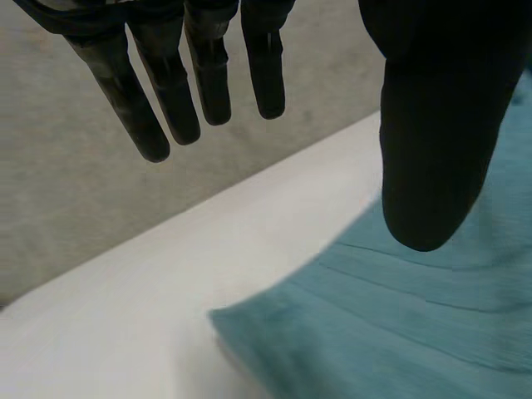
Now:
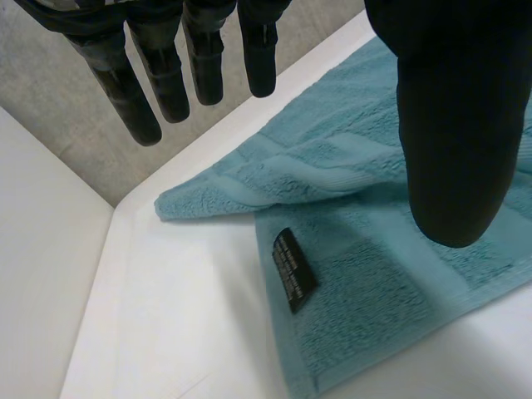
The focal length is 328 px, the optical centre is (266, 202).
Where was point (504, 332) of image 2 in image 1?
out of view
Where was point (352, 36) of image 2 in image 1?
[262, 186]
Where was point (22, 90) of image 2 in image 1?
out of view
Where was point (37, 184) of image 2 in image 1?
out of view
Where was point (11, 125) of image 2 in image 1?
out of view
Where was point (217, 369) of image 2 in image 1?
out of view
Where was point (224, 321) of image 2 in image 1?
out of view
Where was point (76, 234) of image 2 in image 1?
out of view
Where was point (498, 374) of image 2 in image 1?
out of view
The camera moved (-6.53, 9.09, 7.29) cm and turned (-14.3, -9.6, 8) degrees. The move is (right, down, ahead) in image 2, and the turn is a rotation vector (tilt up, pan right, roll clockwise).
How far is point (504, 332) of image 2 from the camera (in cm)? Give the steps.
In image 1: out of view, so can't triangulate
Depth by eye ≈ 12.9 cm
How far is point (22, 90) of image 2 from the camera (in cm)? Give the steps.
In image 1: out of view, so can't triangulate
Depth by eye ≈ 56.2 cm
